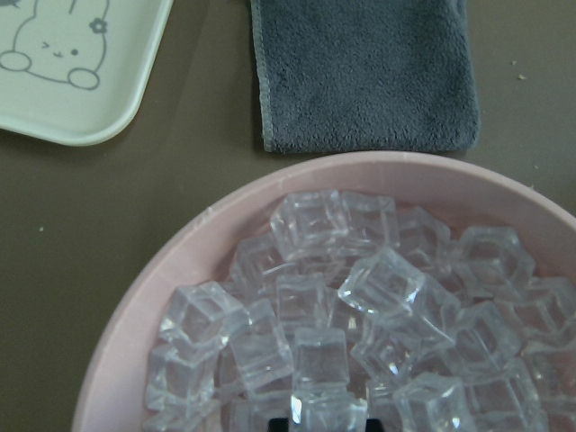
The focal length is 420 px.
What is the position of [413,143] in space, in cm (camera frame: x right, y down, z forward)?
(6.9, -4.0, 23.2)

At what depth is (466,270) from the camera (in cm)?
17.3

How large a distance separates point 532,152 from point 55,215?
0.277m

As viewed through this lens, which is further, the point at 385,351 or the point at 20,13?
the point at 20,13

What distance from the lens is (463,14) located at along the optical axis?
25.0cm

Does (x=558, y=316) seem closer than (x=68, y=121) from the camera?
Yes

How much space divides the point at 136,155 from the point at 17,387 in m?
0.138

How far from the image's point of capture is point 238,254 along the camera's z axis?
0.170 m

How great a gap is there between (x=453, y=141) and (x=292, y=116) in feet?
0.296

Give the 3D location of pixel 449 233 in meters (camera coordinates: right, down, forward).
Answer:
(0.067, 0.008, 0.174)

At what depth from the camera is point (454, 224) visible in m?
0.173

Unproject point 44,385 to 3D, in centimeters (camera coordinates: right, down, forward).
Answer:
(-12.8, 9.0, 21.8)

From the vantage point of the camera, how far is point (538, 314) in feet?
0.538

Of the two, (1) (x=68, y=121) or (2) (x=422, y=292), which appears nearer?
(2) (x=422, y=292)

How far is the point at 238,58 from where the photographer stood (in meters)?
0.248

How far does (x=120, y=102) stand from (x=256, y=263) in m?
0.136

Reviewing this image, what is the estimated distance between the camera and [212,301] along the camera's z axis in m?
0.164

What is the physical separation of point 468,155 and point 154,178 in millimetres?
182

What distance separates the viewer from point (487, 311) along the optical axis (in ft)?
0.556

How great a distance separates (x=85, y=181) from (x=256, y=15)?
0.137 meters

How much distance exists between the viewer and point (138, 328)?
150mm
